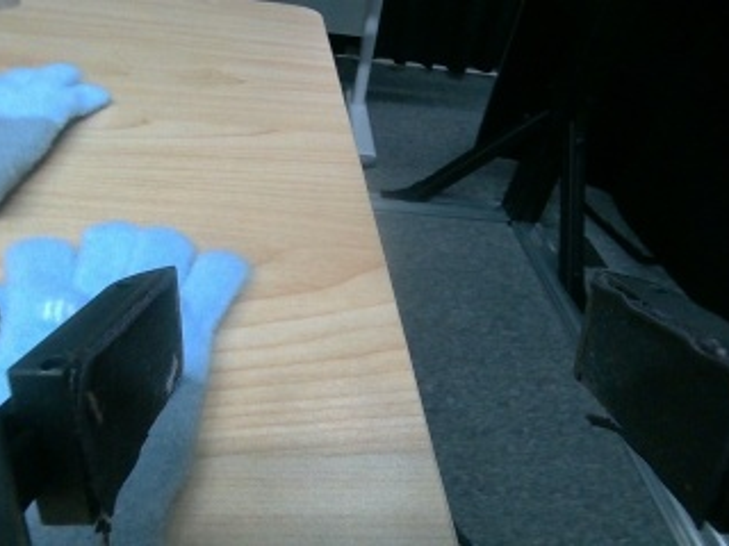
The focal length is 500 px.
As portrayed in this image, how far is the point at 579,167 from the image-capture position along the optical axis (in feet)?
3.79

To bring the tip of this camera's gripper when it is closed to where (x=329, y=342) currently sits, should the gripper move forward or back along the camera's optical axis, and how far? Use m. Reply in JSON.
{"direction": "forward", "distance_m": 0.046}

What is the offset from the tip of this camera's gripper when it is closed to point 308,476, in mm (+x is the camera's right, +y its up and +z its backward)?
(-15, -46, -12)

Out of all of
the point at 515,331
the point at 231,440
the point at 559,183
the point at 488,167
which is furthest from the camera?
the point at 488,167

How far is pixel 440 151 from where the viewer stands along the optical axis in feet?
5.19

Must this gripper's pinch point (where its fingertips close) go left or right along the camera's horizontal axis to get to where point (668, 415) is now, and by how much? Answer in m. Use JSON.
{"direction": "right", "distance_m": 0.043}

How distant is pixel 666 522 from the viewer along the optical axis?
2.607ft

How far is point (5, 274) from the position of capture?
0.474 ft

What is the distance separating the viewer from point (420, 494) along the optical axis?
127 mm

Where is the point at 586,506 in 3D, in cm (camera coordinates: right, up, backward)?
(34.1, -36.1, -78.6)

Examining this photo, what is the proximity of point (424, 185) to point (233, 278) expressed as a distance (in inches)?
46.14

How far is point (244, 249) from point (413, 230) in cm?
106.9

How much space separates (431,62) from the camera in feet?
6.92

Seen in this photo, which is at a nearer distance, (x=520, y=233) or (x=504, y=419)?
(x=504, y=419)

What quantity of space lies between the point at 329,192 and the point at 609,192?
1325 millimetres

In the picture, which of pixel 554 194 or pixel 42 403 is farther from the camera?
pixel 554 194

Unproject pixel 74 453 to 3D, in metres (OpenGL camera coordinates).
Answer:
(-0.037, -0.023, -0.060)

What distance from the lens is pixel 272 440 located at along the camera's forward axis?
13.0cm

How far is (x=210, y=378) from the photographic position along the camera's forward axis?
0.14m

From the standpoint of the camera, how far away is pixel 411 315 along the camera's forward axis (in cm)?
102.5

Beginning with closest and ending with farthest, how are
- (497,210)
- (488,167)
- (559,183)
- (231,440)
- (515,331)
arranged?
1. (231,440)
2. (515,331)
3. (559,183)
4. (497,210)
5. (488,167)

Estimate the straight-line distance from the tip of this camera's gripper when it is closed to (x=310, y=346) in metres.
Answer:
0.05

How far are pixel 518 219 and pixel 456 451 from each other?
0.72 m

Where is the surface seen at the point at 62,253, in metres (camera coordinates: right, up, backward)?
(-0.100, 0.006, -0.156)

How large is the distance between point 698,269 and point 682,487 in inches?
46.93

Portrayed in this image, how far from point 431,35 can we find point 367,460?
85.43 inches
